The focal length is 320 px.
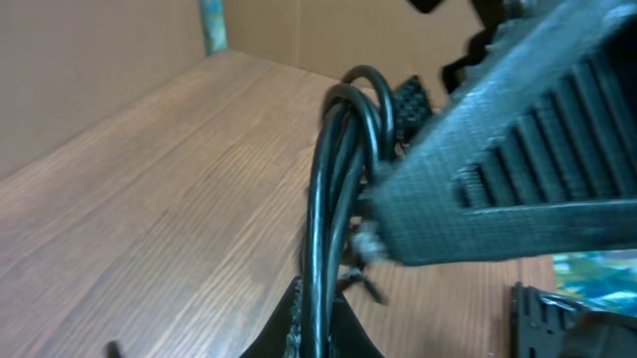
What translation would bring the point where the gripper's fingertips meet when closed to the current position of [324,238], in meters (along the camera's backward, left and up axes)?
(0.011, -0.002, 0.018)

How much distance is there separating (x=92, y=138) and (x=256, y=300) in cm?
43.6

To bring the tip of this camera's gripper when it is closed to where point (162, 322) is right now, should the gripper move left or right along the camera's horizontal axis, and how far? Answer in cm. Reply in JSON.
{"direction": "left", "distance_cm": 17.8}

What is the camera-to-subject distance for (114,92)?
62.0 cm

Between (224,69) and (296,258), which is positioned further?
(224,69)

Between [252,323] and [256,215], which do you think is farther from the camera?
[256,215]

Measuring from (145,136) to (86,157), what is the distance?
3.90 inches

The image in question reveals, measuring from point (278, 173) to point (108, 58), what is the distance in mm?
381

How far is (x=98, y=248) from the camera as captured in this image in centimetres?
42.4

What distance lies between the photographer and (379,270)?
17.11 inches

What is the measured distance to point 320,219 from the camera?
86 millimetres

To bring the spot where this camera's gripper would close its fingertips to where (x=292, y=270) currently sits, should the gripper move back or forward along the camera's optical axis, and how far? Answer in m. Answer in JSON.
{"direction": "forward", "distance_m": 0.328}

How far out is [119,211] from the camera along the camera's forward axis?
469mm

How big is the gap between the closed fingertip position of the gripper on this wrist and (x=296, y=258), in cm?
35.1

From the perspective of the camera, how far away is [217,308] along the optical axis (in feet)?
1.25

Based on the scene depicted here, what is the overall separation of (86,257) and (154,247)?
0.273 ft

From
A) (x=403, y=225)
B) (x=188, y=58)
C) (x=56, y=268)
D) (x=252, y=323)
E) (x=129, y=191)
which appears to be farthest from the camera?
(x=188, y=58)

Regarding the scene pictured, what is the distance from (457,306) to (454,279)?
0.04 m

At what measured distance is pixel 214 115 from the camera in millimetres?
650

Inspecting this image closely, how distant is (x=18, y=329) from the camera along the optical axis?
349 millimetres

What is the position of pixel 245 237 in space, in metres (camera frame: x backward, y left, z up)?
(-0.456, 0.104, -0.081)

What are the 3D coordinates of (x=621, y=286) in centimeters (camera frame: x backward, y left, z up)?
(-81.5, -76.8, -27.3)

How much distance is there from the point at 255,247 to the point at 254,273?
0.04 m

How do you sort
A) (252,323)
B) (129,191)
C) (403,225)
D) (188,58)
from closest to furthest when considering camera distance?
1. (403,225)
2. (252,323)
3. (129,191)
4. (188,58)

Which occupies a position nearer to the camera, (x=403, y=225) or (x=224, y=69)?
(x=403, y=225)

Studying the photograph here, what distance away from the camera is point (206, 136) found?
0.60 m

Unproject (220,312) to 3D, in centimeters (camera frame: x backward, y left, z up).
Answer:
(-37.9, 11.6, -15.7)
